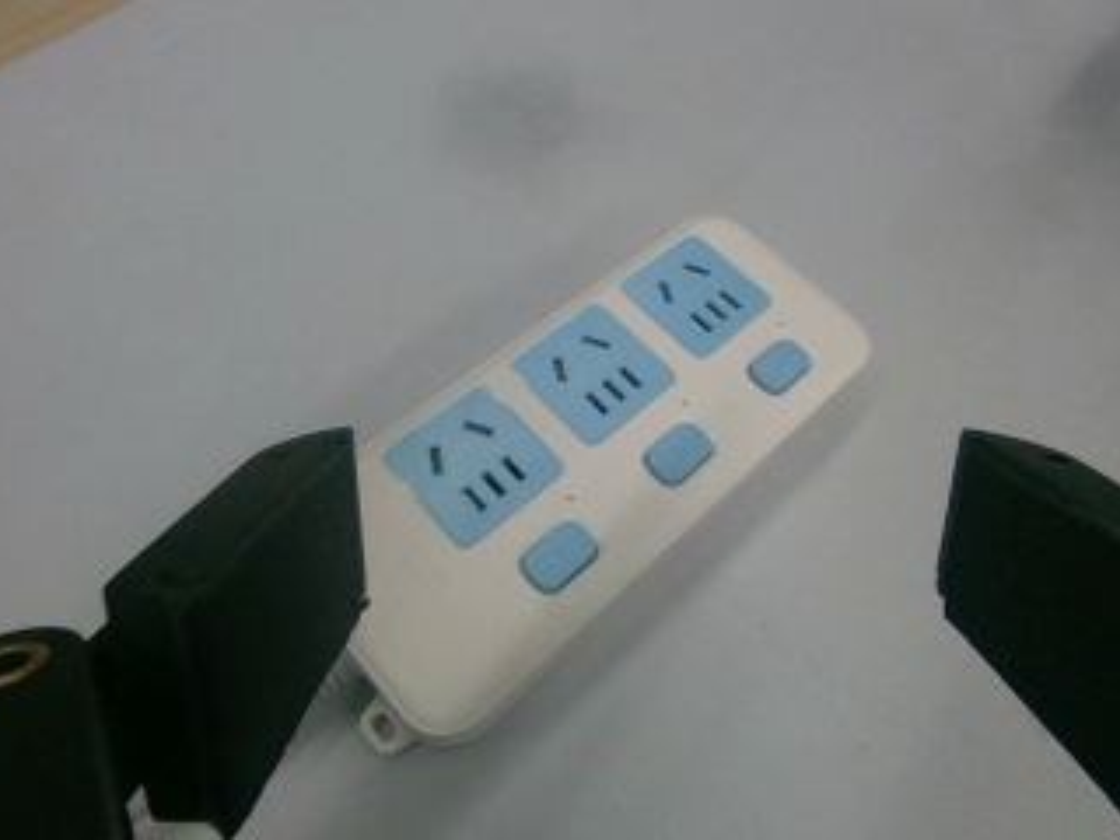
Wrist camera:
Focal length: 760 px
Not the length, the width: how wide is the power strip located at [544, 477]? Use meters. Answer: About 0.069 m.
What's the range from the camera to the blue switch button located at [778, 369]? Use meters. Answer: About 0.214 m.
how far away is the power strip located at [544, 477] from the camera in this shot
Use meters. Answer: About 0.194 m.
